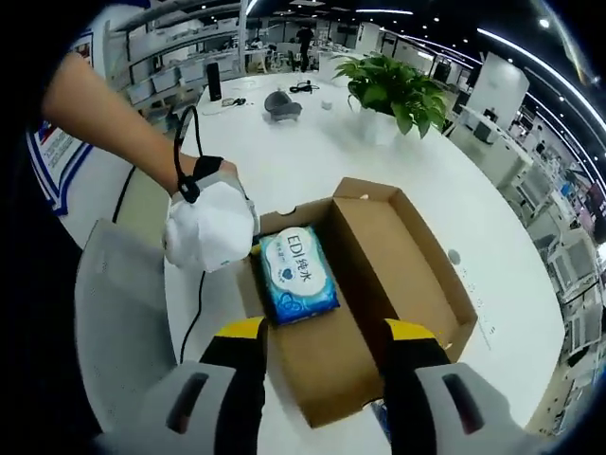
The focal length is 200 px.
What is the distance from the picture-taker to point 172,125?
5.783 feet

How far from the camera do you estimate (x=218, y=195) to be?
5.89 inches

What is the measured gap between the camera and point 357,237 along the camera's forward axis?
0.905ft

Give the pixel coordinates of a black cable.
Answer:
[196,317]

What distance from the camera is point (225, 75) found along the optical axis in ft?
4.789

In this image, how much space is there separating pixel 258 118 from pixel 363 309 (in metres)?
0.719

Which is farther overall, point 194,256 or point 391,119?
point 391,119

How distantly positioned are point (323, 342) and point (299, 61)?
7.767ft

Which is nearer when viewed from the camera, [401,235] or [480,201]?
[401,235]

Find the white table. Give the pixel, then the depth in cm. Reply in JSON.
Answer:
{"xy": [313, 161], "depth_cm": 51.1}

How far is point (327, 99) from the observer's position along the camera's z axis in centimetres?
83.8

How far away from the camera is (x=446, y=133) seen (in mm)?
2642

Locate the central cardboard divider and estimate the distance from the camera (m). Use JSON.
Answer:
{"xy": [356, 274], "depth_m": 0.285}

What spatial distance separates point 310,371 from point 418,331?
0.234m

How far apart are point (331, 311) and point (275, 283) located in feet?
0.349

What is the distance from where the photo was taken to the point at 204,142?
1.755ft

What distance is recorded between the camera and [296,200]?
42.5 cm

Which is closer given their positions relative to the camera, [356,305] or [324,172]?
[356,305]

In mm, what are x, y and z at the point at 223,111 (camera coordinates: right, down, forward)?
(-413, -529, 687)

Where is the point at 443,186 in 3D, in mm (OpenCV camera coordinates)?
(402, -147, 537)
